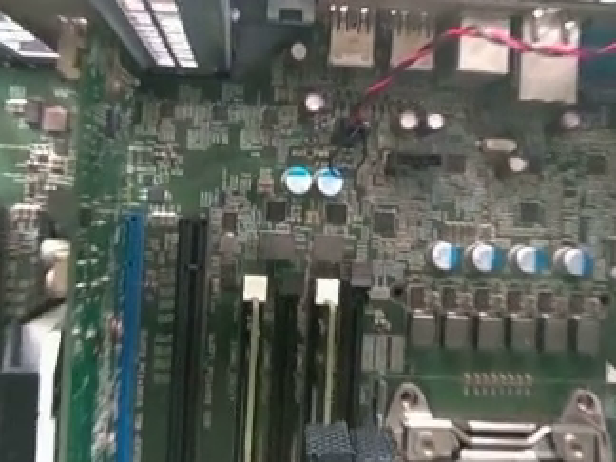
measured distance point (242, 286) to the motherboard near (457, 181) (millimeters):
74
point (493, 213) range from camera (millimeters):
238
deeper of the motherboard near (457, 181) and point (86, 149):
motherboard near (457, 181)
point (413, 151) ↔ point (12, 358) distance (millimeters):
127
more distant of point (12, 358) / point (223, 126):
point (223, 126)
